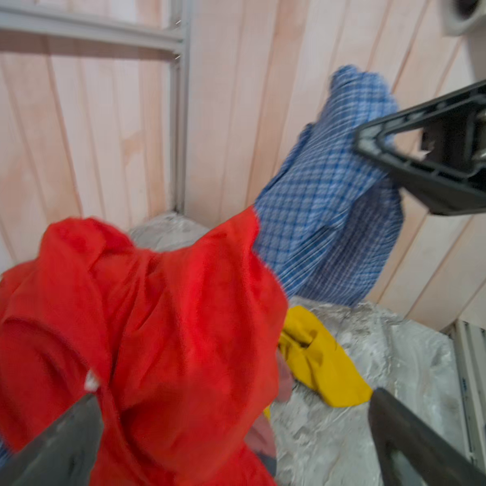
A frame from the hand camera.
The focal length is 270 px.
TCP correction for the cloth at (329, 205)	7 centimeters right / 3 centimeters up
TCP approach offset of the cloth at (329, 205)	11 centimeters
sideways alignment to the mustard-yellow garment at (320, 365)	13 centimeters right
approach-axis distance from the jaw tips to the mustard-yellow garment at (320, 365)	22 centimeters
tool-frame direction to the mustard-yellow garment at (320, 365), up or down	down
